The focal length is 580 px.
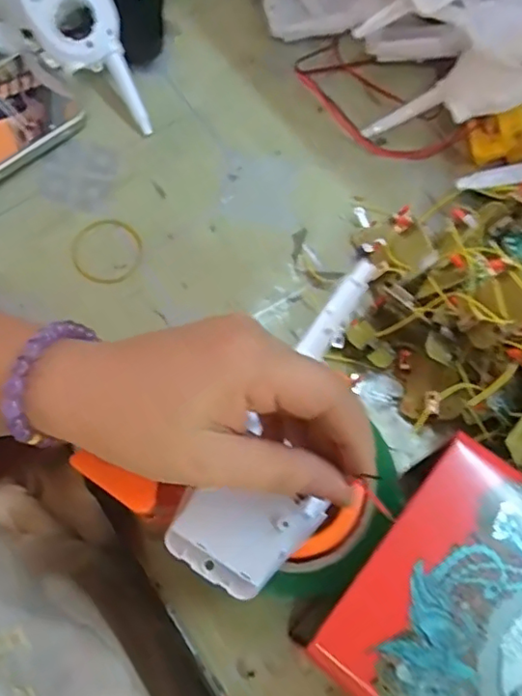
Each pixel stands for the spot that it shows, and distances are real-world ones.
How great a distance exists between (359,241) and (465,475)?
0.626 feet

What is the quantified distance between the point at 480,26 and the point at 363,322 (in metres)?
0.20

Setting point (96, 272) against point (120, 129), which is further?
point (120, 129)

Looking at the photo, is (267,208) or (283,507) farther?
(267,208)

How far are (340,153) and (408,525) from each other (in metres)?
0.28

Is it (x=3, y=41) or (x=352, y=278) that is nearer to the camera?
(x=352, y=278)

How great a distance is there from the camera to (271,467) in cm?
21.6

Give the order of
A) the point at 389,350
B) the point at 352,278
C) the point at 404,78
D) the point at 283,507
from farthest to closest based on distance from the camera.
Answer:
the point at 404,78 > the point at 389,350 > the point at 352,278 > the point at 283,507

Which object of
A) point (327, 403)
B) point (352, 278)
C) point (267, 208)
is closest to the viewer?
point (327, 403)

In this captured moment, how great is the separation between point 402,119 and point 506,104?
0.221 ft

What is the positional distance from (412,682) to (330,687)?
0.10 metres

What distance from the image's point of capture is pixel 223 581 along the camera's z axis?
0.26m

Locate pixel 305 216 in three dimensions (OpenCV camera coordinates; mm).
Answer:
(29, -90, 411)

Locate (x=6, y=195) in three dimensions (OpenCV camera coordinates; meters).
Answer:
(-0.182, -0.108, 0.404)

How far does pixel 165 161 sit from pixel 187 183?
1.01 inches

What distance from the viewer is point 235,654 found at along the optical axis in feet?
0.99

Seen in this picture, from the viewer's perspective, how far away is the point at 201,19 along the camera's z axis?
0.47m

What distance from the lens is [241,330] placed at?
0.21 m

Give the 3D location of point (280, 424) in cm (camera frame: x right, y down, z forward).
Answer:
(0.8, 3.4, 25.5)

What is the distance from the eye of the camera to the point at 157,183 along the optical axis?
0.41 metres

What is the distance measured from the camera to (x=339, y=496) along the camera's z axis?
8.95 inches

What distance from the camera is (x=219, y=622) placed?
309 mm

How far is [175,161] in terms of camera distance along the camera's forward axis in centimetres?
42.3
